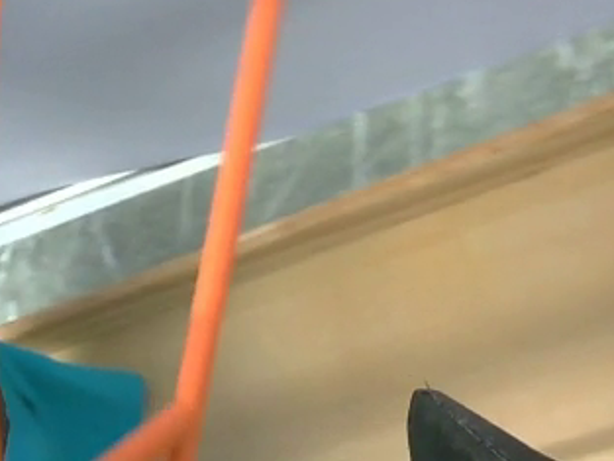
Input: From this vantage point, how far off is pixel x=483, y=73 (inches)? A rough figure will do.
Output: Roughly 25 in from the viewpoint.
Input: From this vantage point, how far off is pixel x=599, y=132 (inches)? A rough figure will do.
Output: Roughly 22 in from the viewpoint.
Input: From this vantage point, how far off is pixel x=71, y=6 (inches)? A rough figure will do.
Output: Roughly 21 in from the viewpoint.
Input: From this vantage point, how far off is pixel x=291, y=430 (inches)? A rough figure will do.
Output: Roughly 21 in from the viewpoint.
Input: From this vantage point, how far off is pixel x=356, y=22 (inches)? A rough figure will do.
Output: Roughly 23 in from the viewpoint.
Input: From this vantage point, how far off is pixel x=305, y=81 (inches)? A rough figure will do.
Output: Roughly 24 in from the viewpoint.
